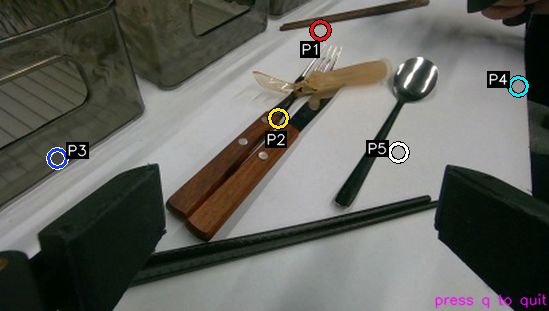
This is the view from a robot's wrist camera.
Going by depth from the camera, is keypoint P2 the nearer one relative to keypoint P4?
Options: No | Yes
Yes
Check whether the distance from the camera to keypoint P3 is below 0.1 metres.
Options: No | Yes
No
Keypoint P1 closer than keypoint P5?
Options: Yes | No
No
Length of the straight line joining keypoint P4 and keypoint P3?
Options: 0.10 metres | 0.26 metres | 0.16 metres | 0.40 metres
0.40 metres
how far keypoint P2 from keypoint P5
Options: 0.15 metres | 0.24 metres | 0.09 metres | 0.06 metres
0.09 metres
